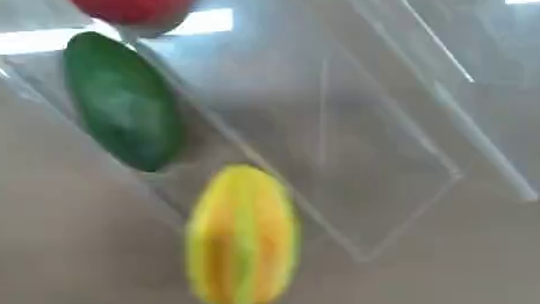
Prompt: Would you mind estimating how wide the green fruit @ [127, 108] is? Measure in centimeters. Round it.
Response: 5 cm

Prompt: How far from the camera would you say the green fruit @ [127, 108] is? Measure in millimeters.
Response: 261 mm

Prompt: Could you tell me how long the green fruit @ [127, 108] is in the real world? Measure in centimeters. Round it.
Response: 9 cm

